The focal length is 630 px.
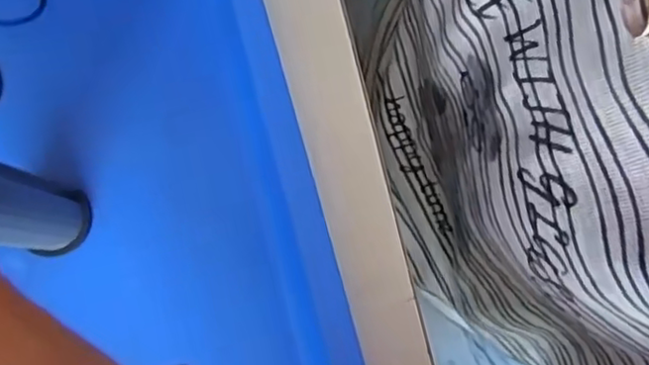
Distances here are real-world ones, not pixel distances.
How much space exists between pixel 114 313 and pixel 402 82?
0.219m

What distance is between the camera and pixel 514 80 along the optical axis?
264 millimetres

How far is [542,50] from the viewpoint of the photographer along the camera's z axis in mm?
247

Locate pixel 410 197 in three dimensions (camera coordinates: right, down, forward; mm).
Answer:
(53, 7, 415)

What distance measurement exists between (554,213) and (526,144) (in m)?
0.029

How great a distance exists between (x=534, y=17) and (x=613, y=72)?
4.7 centimetres

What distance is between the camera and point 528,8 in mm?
253

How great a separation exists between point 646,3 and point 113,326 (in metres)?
0.249

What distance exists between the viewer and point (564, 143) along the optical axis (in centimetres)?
24.5

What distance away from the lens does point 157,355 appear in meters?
0.292

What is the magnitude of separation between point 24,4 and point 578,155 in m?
0.268

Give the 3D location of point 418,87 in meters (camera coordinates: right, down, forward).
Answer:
(0.054, -0.059, 0.383)

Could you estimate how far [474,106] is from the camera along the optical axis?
30.1 centimetres

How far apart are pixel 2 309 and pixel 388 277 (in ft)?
0.738

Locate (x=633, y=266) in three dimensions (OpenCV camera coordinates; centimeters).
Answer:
(10.1, 2.6, 22.5)

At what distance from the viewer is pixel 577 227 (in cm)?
24.7

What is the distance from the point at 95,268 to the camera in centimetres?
30.2

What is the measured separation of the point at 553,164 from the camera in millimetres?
254
